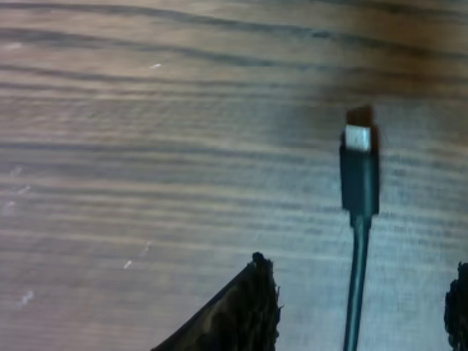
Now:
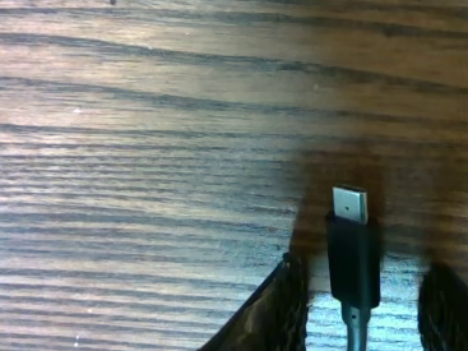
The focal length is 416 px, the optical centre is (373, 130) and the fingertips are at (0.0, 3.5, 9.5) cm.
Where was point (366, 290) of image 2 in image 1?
[372, 204]
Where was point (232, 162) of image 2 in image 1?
[274, 107]
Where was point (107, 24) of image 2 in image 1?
[183, 0]
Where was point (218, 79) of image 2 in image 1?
[266, 43]
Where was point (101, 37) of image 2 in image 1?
[178, 9]
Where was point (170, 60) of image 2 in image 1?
[229, 28]
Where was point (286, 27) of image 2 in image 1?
[318, 4]
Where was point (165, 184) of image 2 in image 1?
[221, 123]
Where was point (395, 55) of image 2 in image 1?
[397, 27]
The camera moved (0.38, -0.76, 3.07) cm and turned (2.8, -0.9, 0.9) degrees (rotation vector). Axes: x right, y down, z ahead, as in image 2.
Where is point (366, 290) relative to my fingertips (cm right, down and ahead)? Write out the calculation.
Same point in image 1: (372, 204)
Lens distortion: small
Without the rotation = (372, 204) rotated by (-2.8, 0.9, -0.9) degrees = (380, 225)
Disparity in y = 225 − 290 = -65 px
Pixels from centre = 225 − 130 = 95 px
Depth = (focal length × move down − pixels from centre × move ahead) / disparity = (416 × (-0.76) − 95 × 3.07) / (-65) = (-316.16 − 291.65) / (-65) = -607.81 / (-65) = 9.4 cm
Right of the camera = (x − centre x) × depth / focal length = (366 − 373) × 9.4 / 416 = -0.2 cm
Down from the camera = (y − centre y) × depth / focal length = (290 − 130) × 9.4 / 416 = 3.6 cm
From the fingertips = (right, down, depth) − fingertips = (-0.2, 3.6, 9.4) − (0.0, 3.5, 9.5) = (-0.2, 0.1, -0.1) cm
Between the fingers? yes
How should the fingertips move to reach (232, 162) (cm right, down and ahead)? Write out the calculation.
Same point in image 1: (274, 107)
Lens distortion: small
Without the rotation = (274, 107) rotated by (-2.8, 0.9, -0.9) degrees = (281, 129)
Disparity in x = 281 − 232 = 49 px
Pixels from centre = 281 − 373 = -92 px
Depth = (focal length × move right − pixels from centre × move ahead) / disparity = (416 × 0.38 − (-92) × 3.07) / 49 = (158.08 − (-282.44)) / 49 = 440.52 / 49 = 9.0 cm
Right of the camera = (x − centre x) × depth / focal length = (232 − 373) × 9.0 / 416 = -3.1 cm
Down from the camera = (y − centre y) × depth / focal length = (162 − 130) × 9.0 / 416 = 0.7 cm
From the fingertips = (right, down, depth) − fingertips = (-3.1, 0.7, 9.0) − (0.0, 3.5, 9.5) = (-3.1, -2.8, -0.5) cm
Between the fingers? no
